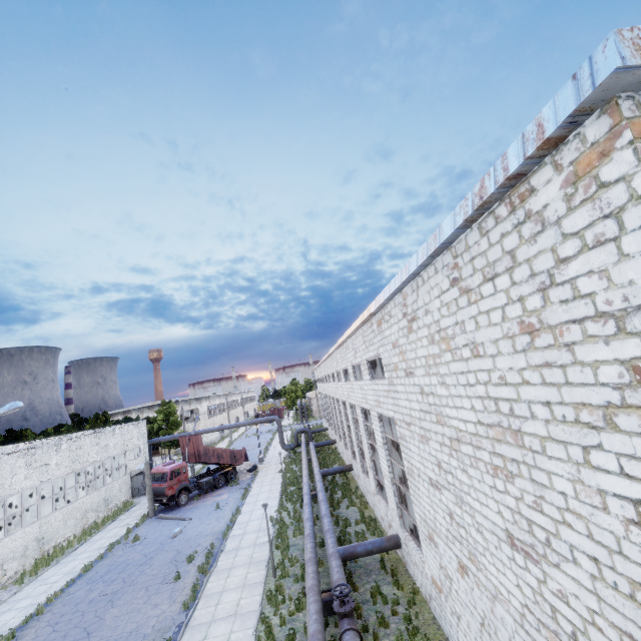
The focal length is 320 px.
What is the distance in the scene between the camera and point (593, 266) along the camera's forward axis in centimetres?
354

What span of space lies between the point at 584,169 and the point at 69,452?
118 ft

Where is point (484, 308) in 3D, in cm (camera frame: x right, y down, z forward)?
(288, -20, 563)

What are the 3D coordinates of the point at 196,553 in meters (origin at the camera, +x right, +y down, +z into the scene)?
(-7.56, 14.22, 19.58)

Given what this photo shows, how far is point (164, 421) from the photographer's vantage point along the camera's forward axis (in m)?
46.3

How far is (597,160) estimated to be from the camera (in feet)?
10.9

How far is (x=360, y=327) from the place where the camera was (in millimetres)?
15312

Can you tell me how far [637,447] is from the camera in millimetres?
3389

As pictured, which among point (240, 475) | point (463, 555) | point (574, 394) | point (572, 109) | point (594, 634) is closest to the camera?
point (572, 109)

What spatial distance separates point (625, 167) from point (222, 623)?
1841 cm

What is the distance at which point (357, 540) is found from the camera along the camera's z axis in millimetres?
16938

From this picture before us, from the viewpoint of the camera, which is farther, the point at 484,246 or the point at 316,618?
the point at 316,618

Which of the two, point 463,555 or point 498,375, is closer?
point 498,375

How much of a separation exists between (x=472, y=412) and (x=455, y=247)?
3.36 meters

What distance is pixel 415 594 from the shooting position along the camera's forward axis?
1264cm

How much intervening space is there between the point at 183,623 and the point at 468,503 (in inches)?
548

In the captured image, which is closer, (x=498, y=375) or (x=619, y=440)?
(x=619, y=440)

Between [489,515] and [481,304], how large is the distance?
443 centimetres

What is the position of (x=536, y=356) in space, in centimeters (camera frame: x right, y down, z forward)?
(310, 51, 460)

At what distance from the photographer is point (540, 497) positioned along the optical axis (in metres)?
5.00

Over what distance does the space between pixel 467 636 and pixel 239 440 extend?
62509 mm

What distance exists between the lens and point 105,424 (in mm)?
45750

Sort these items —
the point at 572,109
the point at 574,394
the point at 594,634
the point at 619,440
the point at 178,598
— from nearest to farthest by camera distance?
the point at 572,109 < the point at 619,440 < the point at 574,394 < the point at 594,634 < the point at 178,598
